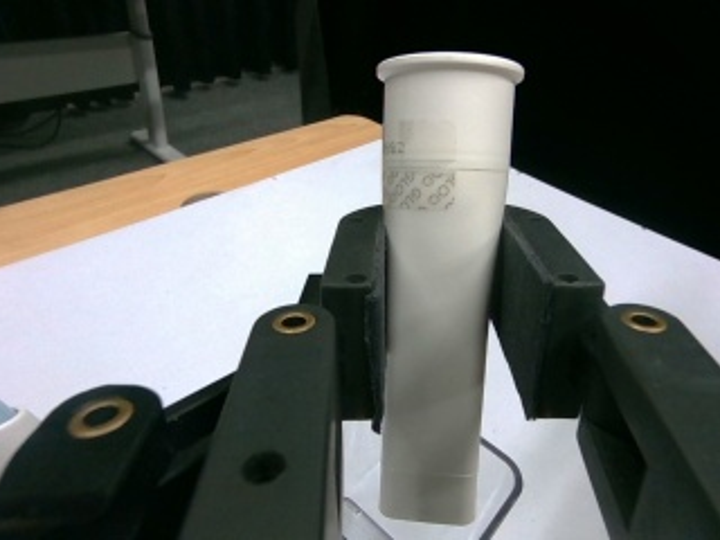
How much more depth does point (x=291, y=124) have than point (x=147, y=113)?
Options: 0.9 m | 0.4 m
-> 0.4 m
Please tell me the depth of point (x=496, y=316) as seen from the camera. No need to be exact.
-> 0.1 m
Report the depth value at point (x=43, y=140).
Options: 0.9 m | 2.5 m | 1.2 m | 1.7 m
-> 1.7 m
